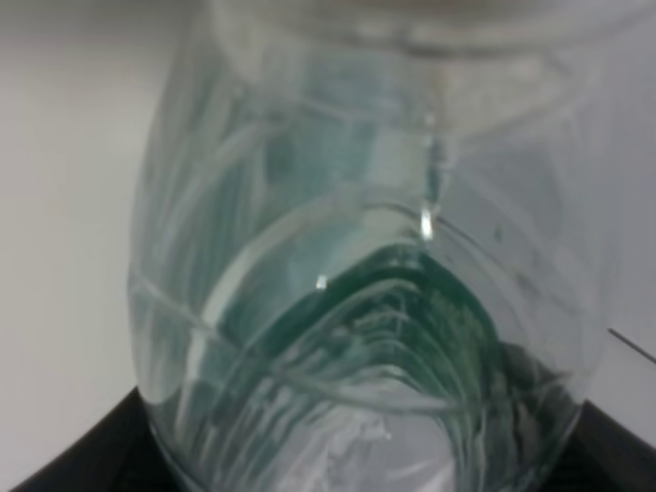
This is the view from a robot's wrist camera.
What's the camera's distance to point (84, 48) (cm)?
Roughly 18.4 centimetres from the viewpoint.
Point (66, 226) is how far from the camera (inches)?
About 7.8 inches.
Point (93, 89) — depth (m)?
It's 0.188 metres away.
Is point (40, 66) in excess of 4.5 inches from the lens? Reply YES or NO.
YES.
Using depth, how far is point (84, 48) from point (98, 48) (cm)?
That's roughly 0.4 centimetres.
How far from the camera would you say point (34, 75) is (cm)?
It's 18.1 centimetres away.
